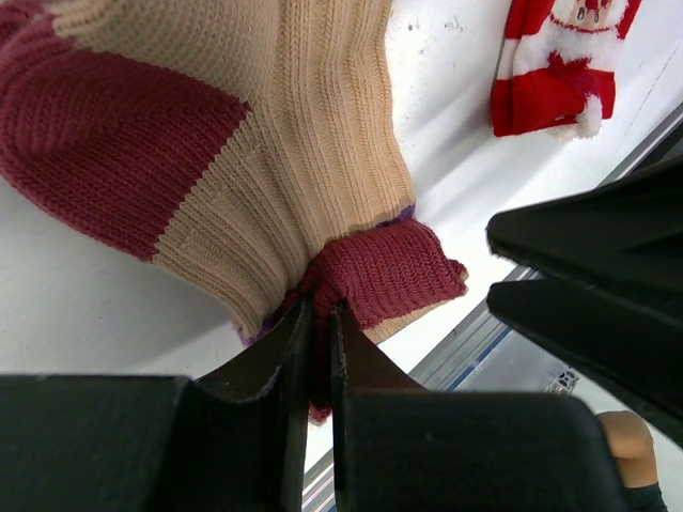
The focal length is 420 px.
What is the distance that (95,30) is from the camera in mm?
61

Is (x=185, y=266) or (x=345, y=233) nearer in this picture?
(x=185, y=266)

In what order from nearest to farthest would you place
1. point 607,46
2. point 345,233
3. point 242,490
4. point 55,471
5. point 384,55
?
point 55,471
point 242,490
point 384,55
point 345,233
point 607,46

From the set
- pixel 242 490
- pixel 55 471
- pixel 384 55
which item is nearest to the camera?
pixel 55 471

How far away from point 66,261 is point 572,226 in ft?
0.434

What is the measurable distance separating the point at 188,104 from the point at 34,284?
56mm

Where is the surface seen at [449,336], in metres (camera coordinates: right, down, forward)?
(0.076, 0.056, 0.293)

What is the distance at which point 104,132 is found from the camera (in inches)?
3.07

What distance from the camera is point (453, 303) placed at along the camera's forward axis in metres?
0.261

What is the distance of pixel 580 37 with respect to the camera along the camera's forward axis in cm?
17.2

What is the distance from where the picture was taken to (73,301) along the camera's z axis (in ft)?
0.341

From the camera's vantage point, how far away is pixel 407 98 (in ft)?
0.467

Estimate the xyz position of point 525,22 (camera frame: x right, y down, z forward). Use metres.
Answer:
(0.067, -0.084, 0.150)

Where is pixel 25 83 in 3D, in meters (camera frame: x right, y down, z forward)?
(-0.049, -0.027, 0.064)

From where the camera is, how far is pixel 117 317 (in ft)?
0.376

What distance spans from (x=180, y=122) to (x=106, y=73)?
0.018 meters

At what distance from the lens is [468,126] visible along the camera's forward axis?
17.2cm

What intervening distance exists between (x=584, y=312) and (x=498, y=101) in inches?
3.47

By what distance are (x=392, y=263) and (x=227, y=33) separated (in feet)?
0.290

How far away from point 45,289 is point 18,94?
0.167 feet

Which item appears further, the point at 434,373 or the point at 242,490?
the point at 434,373

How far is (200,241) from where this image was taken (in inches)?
3.98
